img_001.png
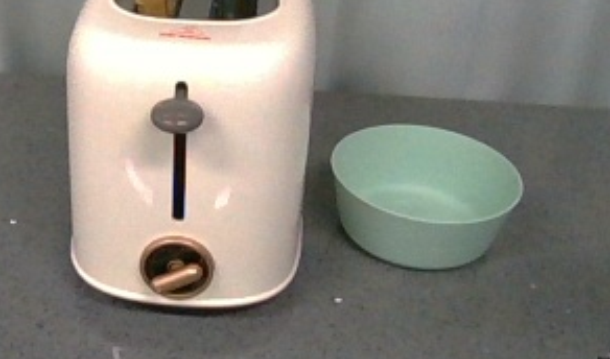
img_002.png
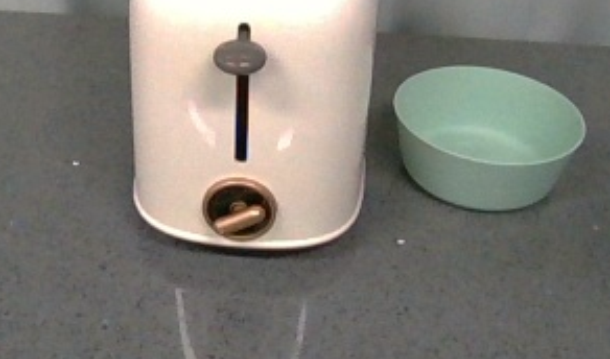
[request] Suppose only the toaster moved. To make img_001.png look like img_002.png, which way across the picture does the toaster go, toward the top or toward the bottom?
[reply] toward the top
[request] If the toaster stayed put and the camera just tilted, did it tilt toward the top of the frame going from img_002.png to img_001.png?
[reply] yes
